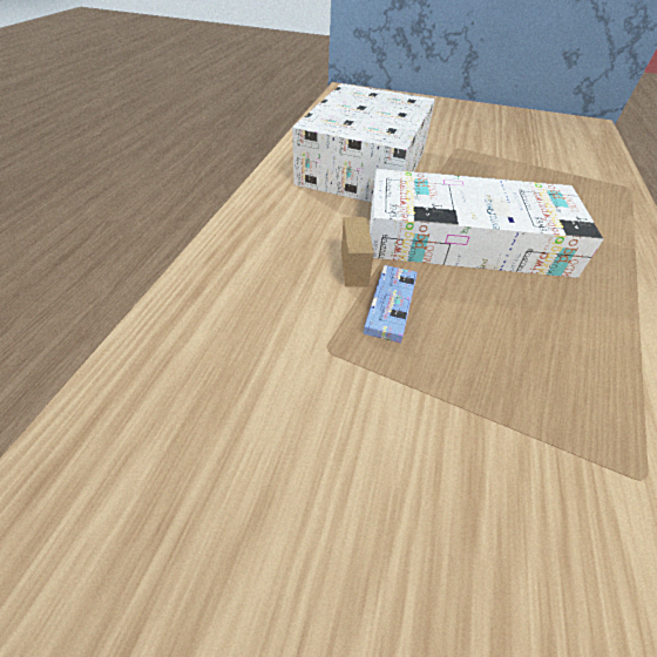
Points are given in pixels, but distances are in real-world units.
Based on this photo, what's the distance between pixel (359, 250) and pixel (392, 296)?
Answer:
roughly 5.6 cm
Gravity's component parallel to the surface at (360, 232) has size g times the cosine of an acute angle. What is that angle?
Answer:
roughly 90°
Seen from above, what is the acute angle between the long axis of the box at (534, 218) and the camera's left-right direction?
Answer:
roughly 6°
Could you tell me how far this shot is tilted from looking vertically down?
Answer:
roughly 42°
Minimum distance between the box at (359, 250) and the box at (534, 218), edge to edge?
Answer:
roughly 0.5 cm
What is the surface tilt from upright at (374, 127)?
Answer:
roughly 90°
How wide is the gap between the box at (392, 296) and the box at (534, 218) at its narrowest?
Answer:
roughly 2.4 cm
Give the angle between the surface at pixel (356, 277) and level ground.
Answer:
roughly 90°
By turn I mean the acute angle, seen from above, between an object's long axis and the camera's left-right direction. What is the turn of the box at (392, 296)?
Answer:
roughly 73°
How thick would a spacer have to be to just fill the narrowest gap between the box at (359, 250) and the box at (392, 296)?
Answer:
roughly 1.0 cm
